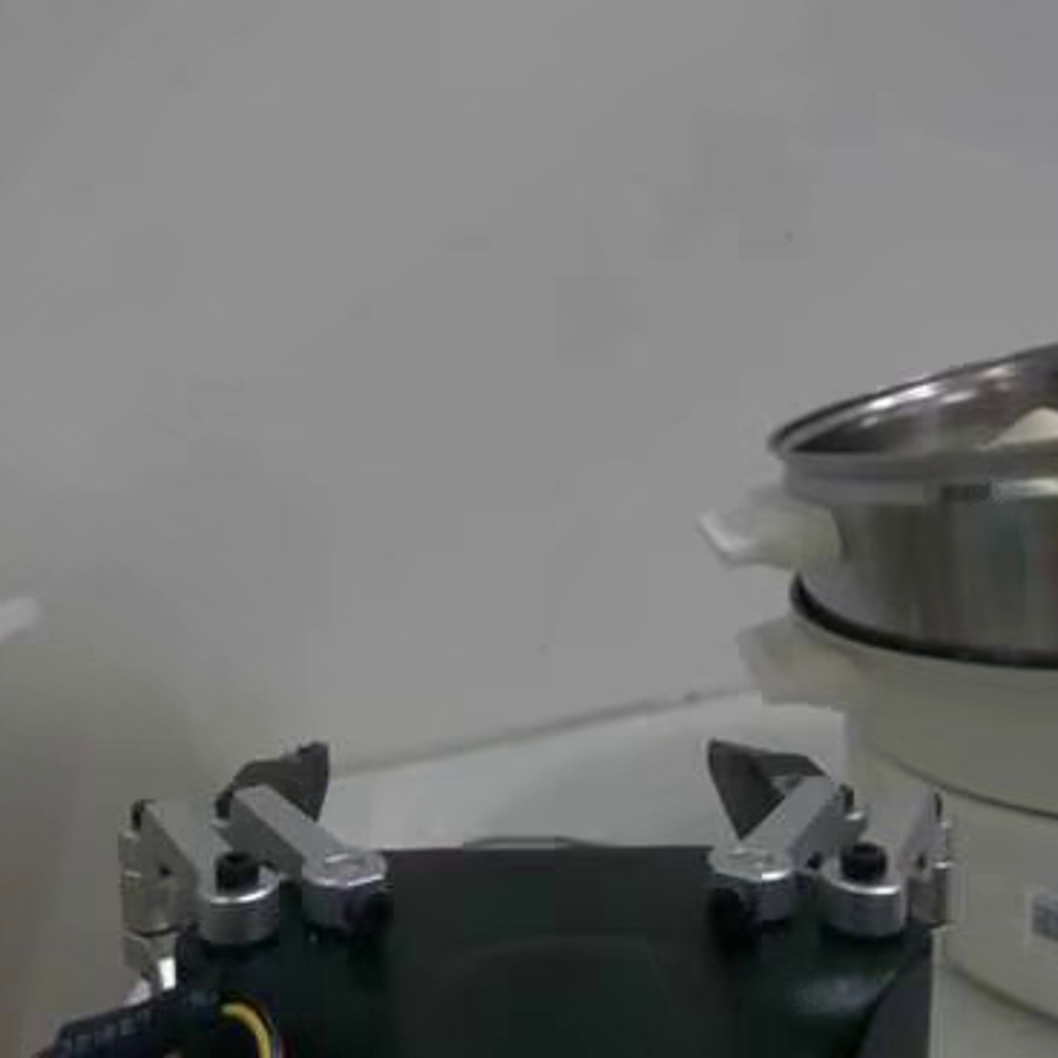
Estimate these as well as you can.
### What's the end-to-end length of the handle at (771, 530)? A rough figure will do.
5 centimetres.

